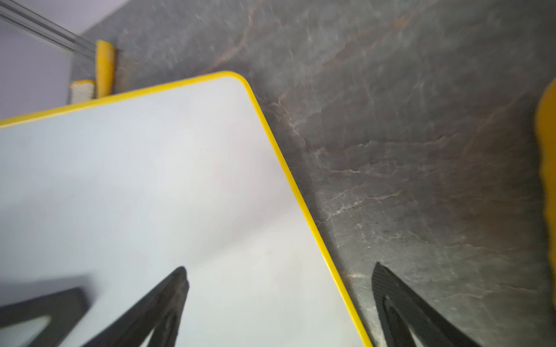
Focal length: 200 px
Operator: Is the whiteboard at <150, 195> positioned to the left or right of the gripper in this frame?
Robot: left
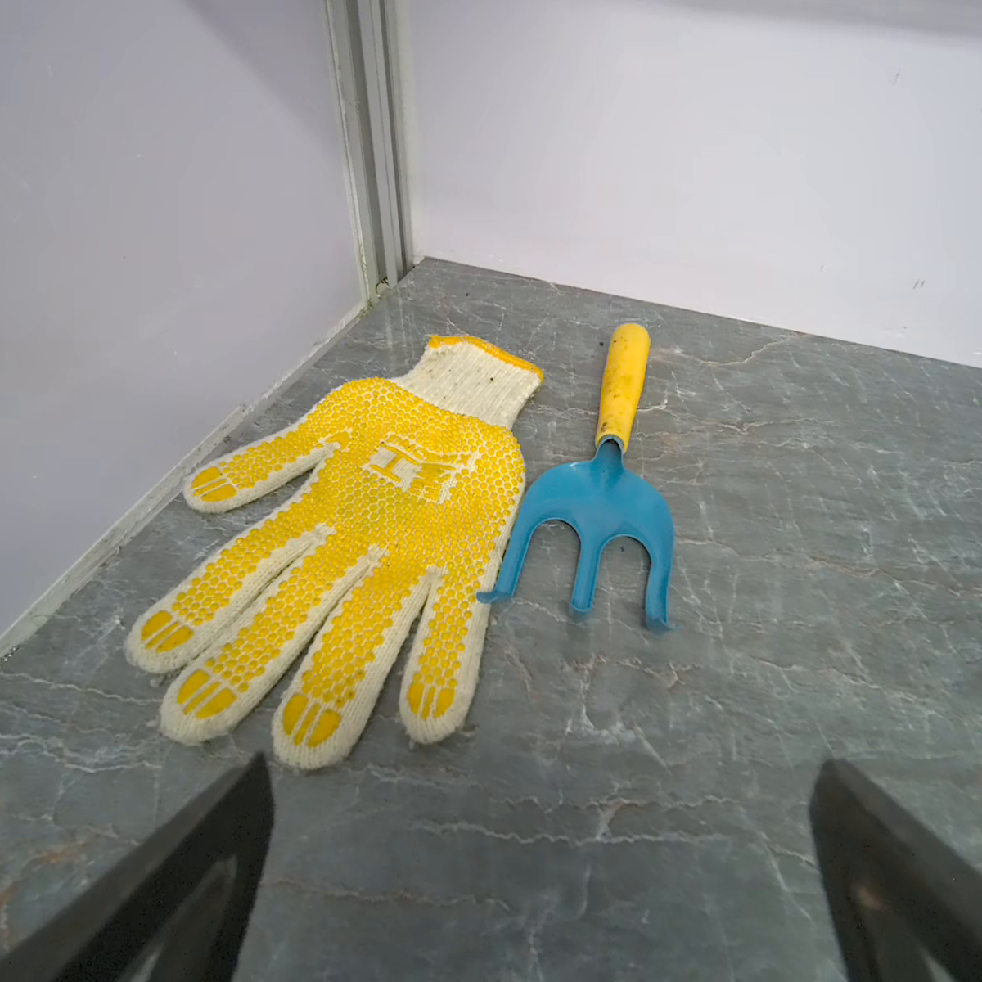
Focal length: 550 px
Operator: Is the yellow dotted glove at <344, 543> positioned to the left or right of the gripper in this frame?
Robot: left
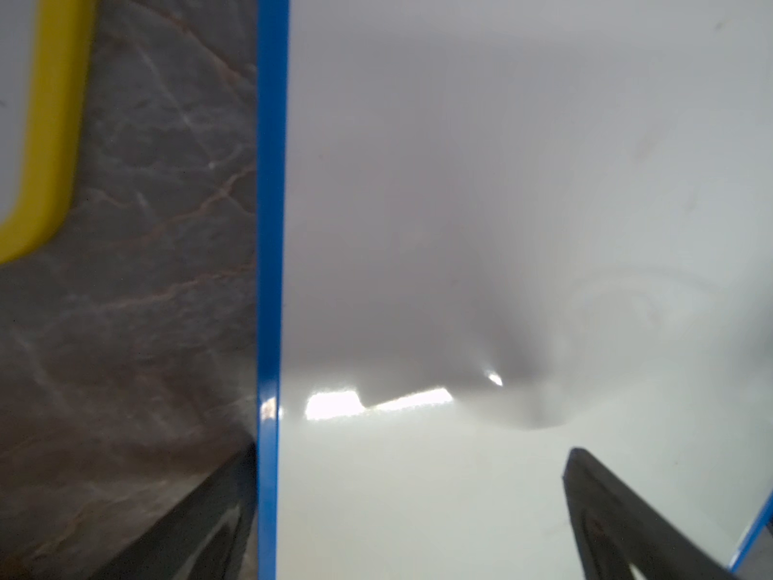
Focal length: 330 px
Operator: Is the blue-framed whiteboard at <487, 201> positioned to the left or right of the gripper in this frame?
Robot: right
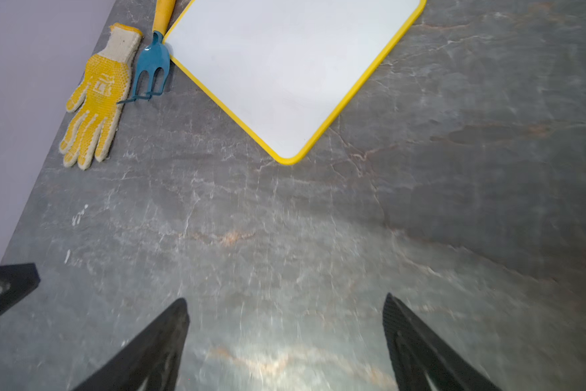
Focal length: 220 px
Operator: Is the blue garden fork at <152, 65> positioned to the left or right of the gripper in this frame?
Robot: left
